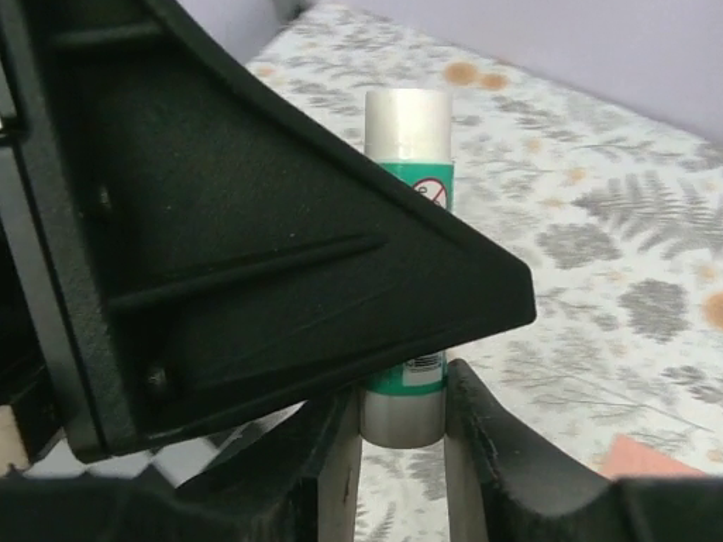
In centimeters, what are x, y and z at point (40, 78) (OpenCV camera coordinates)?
(-4.3, -2.6, 8.5)

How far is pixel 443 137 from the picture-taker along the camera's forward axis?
122 millimetres

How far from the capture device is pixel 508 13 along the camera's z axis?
649 mm

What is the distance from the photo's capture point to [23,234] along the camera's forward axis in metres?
0.086

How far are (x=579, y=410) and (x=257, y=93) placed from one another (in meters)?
0.440

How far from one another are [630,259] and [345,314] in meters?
0.491

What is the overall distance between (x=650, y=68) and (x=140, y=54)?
1.997 ft

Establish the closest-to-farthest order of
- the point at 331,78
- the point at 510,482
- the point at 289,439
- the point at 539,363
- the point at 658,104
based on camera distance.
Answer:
the point at 510,482 < the point at 289,439 < the point at 539,363 < the point at 658,104 < the point at 331,78

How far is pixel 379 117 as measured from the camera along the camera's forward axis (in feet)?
0.404

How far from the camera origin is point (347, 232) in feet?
0.362

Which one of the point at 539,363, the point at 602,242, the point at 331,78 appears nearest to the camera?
the point at 539,363

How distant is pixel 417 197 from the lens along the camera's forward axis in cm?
11.2

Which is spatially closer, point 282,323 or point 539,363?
point 282,323

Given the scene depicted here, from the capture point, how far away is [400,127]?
121mm

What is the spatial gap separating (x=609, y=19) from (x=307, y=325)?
0.586 m

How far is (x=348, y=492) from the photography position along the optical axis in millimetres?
114

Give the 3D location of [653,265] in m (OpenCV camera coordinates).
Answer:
(0.263, -0.005, 0.530)

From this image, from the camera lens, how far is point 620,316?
508 millimetres

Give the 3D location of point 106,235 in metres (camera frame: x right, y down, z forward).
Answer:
(-0.038, -0.005, 0.094)

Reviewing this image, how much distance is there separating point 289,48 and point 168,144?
0.719 meters

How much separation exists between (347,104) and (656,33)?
0.326 metres

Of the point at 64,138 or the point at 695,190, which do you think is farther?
the point at 695,190
